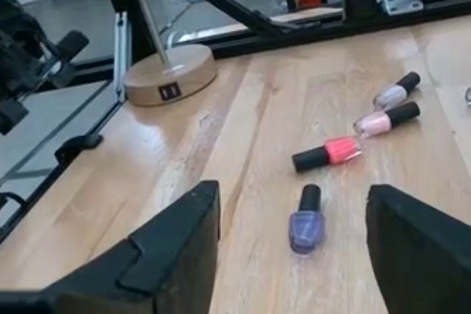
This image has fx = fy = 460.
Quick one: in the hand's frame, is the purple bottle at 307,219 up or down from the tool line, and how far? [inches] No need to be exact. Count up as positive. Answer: -5
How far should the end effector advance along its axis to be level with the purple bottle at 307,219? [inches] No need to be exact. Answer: 7
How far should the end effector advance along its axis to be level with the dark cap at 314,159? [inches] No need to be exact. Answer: 11
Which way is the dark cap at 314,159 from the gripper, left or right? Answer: right
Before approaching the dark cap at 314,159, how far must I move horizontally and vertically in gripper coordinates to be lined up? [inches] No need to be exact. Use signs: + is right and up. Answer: 2, -5
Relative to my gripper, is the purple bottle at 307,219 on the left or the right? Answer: right
